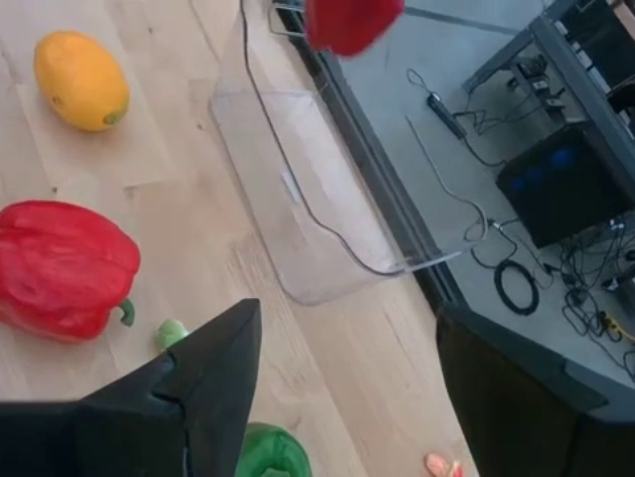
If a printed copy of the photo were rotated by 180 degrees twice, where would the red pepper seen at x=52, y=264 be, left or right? left
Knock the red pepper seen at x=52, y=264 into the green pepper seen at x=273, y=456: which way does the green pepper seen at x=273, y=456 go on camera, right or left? right
